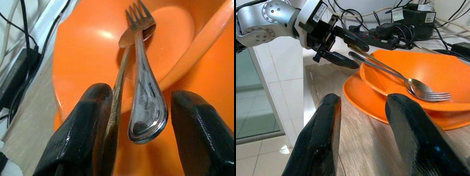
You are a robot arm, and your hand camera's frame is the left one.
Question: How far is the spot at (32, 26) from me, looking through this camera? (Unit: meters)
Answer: Depth: 0.47 m.

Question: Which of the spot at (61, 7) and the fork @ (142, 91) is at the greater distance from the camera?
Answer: The spot at (61, 7) is further.

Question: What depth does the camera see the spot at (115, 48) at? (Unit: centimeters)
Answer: Somewhere near 24 cm.

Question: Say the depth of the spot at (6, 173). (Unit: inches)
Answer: About 13 in from the camera.

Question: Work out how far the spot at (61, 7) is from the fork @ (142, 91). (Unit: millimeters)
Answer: About 454 mm.

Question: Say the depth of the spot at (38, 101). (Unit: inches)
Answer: Maybe 14 in.

